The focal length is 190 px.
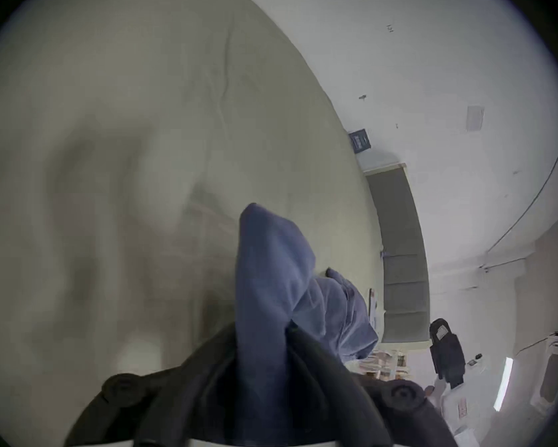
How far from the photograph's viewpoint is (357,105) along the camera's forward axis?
893 mm

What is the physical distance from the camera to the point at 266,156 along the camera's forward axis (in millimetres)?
206

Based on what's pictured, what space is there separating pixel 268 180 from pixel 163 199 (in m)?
0.121

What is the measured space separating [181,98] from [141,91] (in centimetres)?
3.5

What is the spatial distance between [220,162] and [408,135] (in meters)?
1.350

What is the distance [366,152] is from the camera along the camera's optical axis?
3.917ft

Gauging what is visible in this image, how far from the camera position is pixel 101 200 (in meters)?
0.069

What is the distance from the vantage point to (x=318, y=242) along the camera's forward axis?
0.940ft

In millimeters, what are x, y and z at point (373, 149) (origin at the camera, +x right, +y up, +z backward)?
(655, 518, -1160)

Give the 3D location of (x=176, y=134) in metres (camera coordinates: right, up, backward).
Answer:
(-0.072, 0.065, -0.113)

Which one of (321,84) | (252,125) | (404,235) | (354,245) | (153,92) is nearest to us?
(153,92)

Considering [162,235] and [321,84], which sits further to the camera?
[321,84]

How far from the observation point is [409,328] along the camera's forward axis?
731 millimetres

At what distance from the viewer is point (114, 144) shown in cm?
7.5

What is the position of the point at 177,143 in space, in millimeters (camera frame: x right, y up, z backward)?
(-70, 58, -114)

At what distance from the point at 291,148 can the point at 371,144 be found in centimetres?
113.7

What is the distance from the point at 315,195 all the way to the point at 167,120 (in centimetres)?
24.7

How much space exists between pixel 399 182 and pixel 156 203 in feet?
4.572

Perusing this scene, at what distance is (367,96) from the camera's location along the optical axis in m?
0.824

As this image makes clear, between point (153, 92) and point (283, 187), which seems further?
point (283, 187)

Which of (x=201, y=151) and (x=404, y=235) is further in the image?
(x=404, y=235)

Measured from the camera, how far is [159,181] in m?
0.101

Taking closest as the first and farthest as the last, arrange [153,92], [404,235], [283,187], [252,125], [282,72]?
[153,92] < [252,125] < [283,187] < [282,72] < [404,235]
